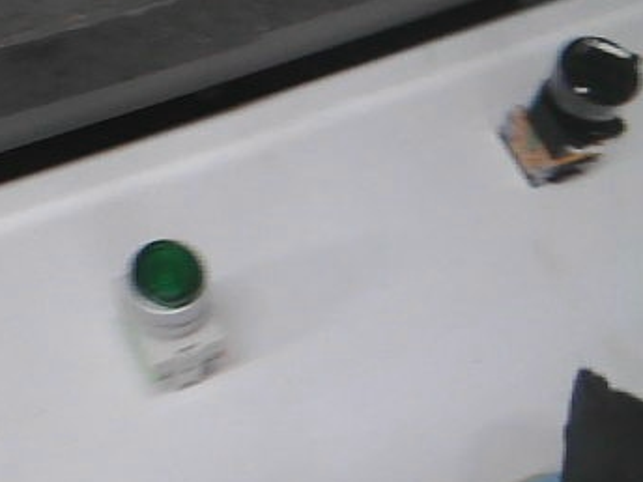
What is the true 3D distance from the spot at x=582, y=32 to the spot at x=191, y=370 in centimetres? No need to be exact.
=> roughly 28 cm
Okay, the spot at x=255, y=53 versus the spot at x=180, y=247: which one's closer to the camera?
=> the spot at x=180, y=247
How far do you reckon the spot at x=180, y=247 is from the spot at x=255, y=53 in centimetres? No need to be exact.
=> roughly 13 cm
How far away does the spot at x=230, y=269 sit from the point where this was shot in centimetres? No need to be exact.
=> roughly 39 cm
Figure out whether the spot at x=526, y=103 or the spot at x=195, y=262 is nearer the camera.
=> the spot at x=195, y=262
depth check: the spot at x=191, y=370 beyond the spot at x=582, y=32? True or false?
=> false
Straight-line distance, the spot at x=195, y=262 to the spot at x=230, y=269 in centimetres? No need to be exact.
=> roughly 9 cm
